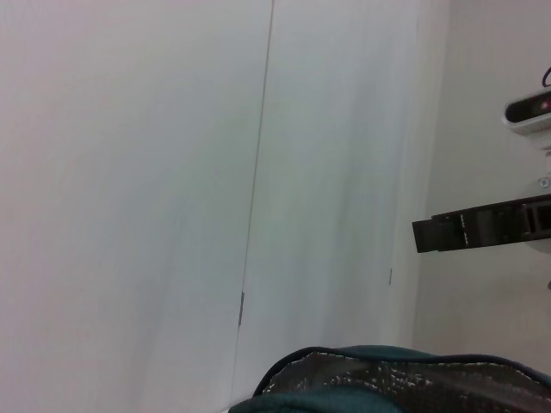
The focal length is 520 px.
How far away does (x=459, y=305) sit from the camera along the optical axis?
1.570 m

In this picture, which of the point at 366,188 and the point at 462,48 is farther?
the point at 462,48

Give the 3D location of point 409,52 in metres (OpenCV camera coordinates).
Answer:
(0.327, -0.369, 1.240)

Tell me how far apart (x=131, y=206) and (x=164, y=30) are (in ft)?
0.542

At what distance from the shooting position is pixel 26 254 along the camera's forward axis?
38.4 centimetres

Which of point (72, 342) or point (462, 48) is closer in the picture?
point (72, 342)

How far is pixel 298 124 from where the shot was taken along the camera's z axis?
2.470 ft

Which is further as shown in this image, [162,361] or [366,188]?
[366,188]

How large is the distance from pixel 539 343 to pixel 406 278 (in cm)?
40.1

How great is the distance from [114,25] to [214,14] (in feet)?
0.481

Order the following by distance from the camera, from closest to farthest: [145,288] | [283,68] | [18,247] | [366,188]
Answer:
[18,247] < [145,288] < [283,68] < [366,188]

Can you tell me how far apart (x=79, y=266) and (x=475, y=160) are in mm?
1393

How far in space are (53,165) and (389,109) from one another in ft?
2.894

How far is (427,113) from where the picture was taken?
147.5 cm

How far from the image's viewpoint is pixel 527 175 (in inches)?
59.11

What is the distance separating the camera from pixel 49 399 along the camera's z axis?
418 mm

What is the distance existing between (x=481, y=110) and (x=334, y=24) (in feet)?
3.007

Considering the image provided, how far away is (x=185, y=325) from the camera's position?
0.567 m

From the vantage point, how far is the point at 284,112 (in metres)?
0.711

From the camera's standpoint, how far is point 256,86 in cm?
64.1

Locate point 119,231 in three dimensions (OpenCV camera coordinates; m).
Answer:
(-0.133, 0.019, 0.463)

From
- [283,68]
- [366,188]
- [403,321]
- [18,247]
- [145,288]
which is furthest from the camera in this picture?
[403,321]

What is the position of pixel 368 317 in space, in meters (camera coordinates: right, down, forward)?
(0.219, 0.241, 1.172)
